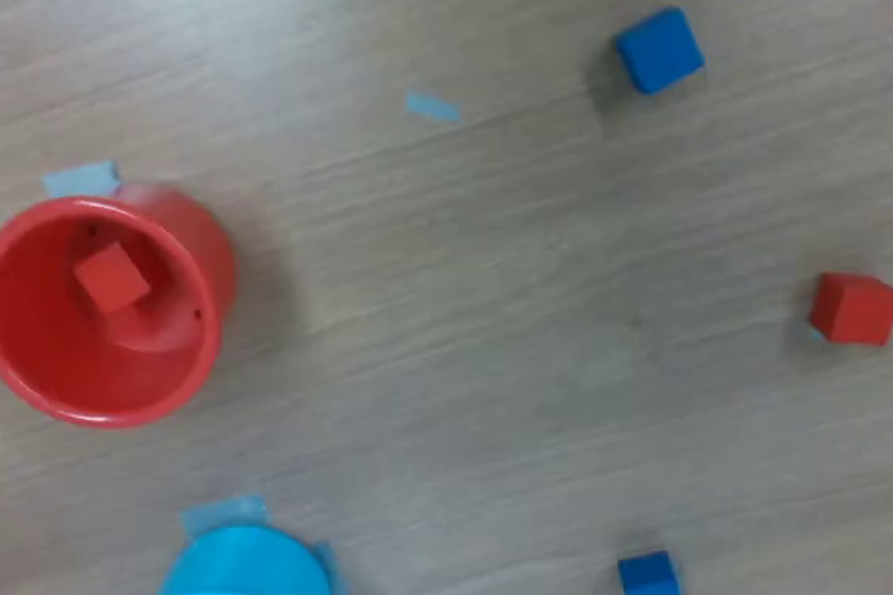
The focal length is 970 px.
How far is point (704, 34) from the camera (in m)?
0.415
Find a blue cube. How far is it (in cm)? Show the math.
Location: (658, 50)
Edges: (628, 67), (693, 35)
Size in the image = sqrt((693 - 628)^2 + (67 - 35)^2) = 72 px
Actual size: about 2.8 cm
Depth = focal length * actual size / size in the image = 970 * 2.8 / 72 = 37.7 cm
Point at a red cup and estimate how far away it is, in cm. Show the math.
Location: (102, 296)
Edges: (86, 197), (130, 425)
Size in the image = sqrt((130 - 86)^2 + (425 - 197)^2) = 232 px
Actual size: about 9.3 cm
Depth = focal length * actual size / size in the image = 970 * 9.3 / 232 = 38.9 cm
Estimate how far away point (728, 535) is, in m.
0.494
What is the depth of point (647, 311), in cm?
45.6
